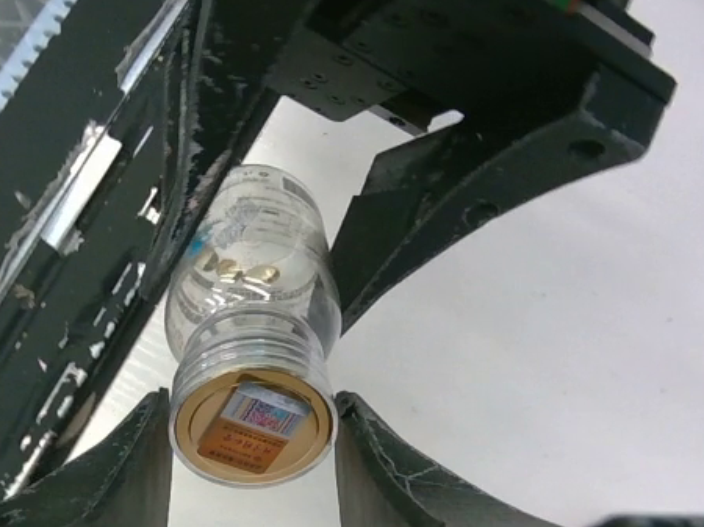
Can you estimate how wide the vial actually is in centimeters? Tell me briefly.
That'd be about 5 centimeters.
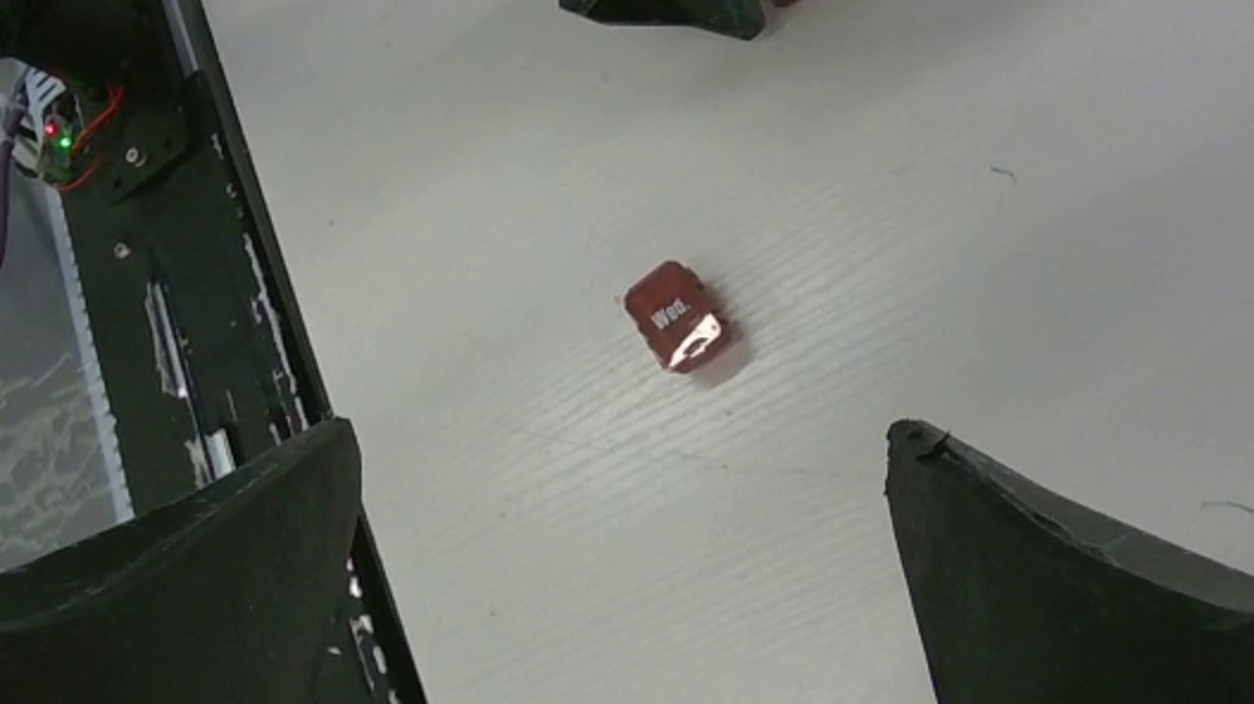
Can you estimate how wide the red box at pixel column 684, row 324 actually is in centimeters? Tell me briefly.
That'd be about 3 centimeters.
